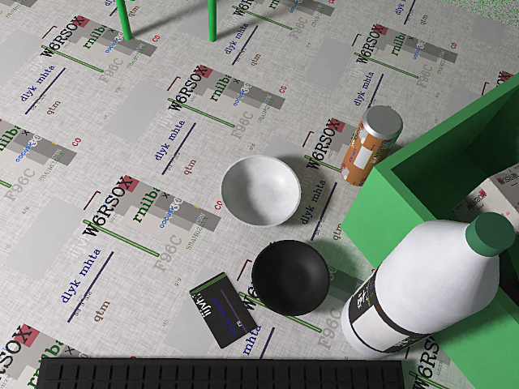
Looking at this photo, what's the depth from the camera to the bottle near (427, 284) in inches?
15.8in.
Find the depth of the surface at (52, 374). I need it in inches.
22.0in.
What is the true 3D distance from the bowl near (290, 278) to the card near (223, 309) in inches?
3.9in.
